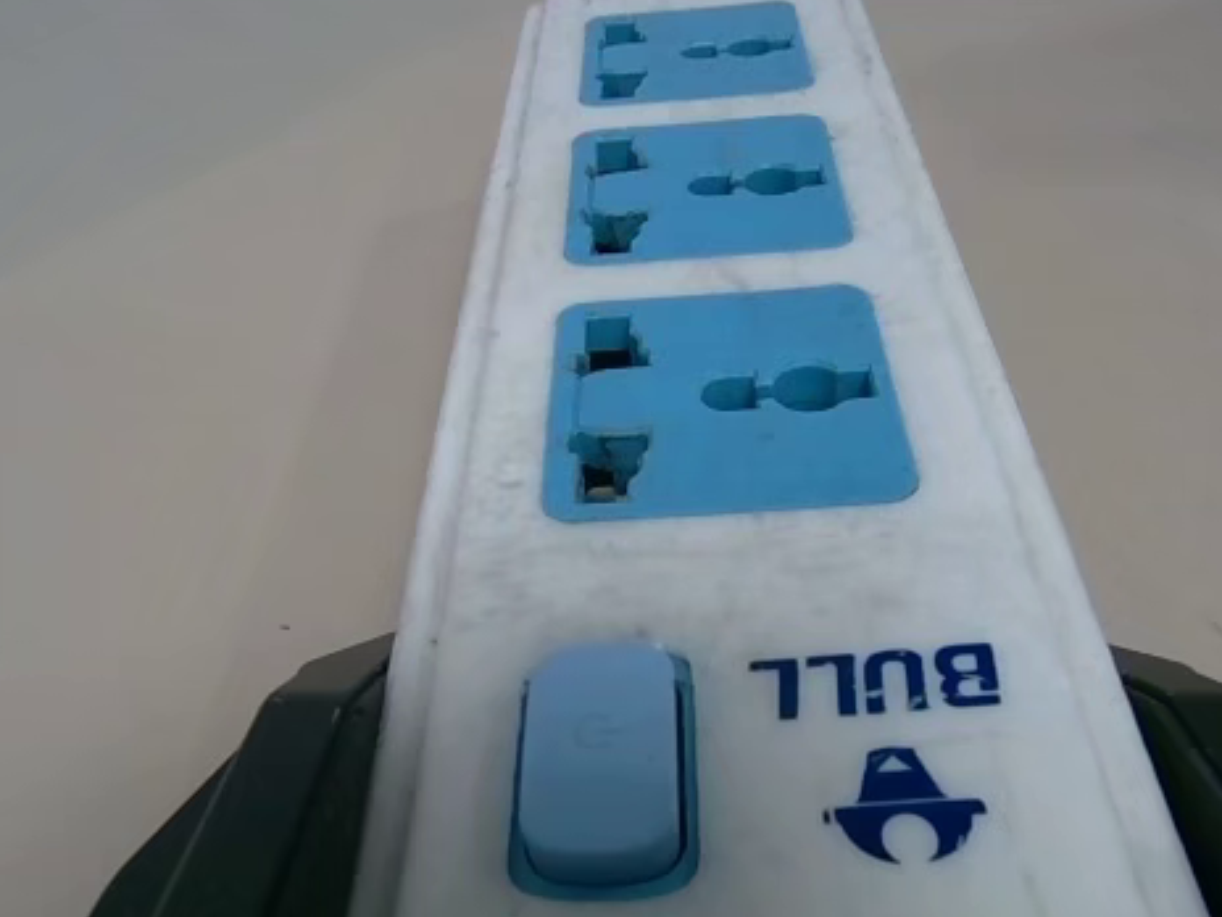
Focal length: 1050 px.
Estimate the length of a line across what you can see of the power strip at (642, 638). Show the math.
Real size ≈ 5.5 cm
Endpoints: (382, 736), (1043, 488)
Apparent size = sqrt((1043 - 382)^2 + (736 - 488)^2) = 706 px
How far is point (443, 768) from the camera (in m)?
0.071
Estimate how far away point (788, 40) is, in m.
0.146
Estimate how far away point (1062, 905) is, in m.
0.063
